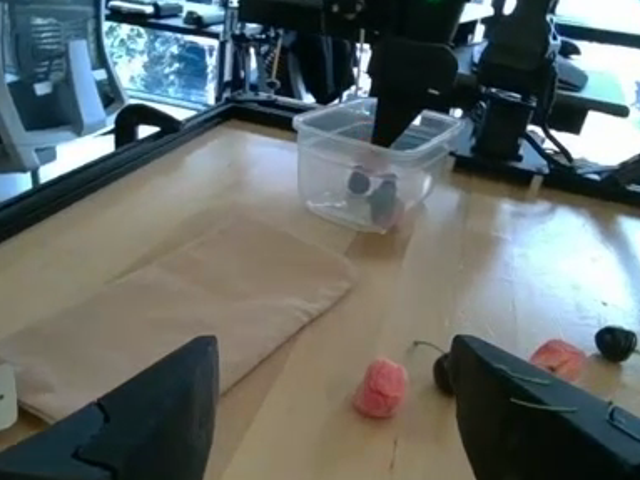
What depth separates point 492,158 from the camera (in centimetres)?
70.1

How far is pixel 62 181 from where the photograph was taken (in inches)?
18.74

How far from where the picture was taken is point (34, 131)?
1.511m

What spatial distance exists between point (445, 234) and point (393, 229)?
0.051 meters

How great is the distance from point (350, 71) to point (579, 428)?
9.418 feet

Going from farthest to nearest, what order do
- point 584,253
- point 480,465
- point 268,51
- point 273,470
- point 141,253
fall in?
point 268,51 > point 584,253 > point 141,253 > point 273,470 > point 480,465

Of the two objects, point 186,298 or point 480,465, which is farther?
point 186,298

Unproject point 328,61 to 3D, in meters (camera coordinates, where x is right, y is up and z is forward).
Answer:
(0.035, 0.881, 2.730)

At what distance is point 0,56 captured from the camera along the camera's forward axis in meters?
1.375

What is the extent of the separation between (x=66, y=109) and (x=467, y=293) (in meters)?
1.501

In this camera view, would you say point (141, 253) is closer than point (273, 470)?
No

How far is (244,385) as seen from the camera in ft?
0.984

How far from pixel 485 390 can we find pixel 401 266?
371 mm

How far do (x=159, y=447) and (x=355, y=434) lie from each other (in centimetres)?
23.0

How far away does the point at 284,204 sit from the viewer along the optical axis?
53.3cm

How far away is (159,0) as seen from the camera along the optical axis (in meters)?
2.082

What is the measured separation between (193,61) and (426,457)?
3.312m

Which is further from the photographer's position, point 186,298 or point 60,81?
point 60,81

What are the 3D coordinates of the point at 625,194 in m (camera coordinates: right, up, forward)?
(0.370, 0.054, 0.679)

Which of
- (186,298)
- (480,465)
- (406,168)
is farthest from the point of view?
(406,168)

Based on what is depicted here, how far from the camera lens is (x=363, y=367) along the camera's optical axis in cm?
33.1

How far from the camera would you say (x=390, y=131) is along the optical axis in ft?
1.568

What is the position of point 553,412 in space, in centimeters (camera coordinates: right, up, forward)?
(3.1, -2.3, 7.2)
